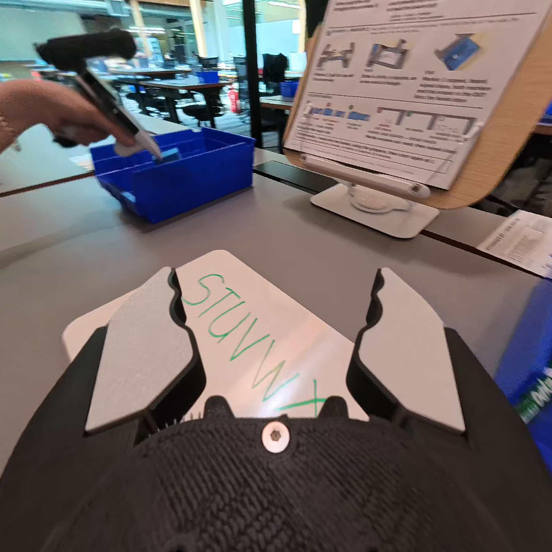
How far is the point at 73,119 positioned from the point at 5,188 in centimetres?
42.3

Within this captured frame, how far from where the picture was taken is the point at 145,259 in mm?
371

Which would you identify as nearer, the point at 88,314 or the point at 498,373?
the point at 498,373

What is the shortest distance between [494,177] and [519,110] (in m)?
0.07

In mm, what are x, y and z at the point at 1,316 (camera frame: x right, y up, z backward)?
(-345, -50, -291)

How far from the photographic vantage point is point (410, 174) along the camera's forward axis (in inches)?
12.85

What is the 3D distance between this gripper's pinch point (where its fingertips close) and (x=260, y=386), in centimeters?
14.0

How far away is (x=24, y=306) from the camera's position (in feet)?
0.99

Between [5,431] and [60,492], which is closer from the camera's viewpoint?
[60,492]

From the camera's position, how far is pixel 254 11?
712 mm

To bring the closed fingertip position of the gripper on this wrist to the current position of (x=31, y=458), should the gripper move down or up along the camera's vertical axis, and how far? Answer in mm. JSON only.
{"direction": "down", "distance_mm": 47}

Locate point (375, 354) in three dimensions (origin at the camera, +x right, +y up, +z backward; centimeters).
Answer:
(3.1, -2.5, -7.3)

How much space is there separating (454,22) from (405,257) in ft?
0.97

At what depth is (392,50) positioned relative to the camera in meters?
0.33

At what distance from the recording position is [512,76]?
26.2 cm

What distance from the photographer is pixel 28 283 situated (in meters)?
0.33

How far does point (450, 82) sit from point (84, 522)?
1.507 ft

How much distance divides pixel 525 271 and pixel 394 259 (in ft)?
0.61

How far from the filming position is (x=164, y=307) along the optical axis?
0.300 ft

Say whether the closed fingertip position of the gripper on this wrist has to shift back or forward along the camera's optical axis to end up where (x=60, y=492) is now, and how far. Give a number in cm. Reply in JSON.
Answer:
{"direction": "back", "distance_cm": 10.0}

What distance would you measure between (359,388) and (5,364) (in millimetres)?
361

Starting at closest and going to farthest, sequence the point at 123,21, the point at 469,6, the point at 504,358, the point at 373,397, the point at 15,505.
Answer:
the point at 15,505 → the point at 373,397 → the point at 504,358 → the point at 469,6 → the point at 123,21

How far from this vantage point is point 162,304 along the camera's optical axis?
0.305ft

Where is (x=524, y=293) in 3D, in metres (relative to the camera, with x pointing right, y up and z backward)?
(0.333, -0.024, -0.311)

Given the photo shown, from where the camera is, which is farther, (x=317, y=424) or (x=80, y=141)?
(x=80, y=141)

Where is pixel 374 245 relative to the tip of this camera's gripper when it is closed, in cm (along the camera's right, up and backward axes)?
(16.8, 4.4, -25.1)

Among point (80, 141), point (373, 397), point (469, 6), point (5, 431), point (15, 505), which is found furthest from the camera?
point (80, 141)
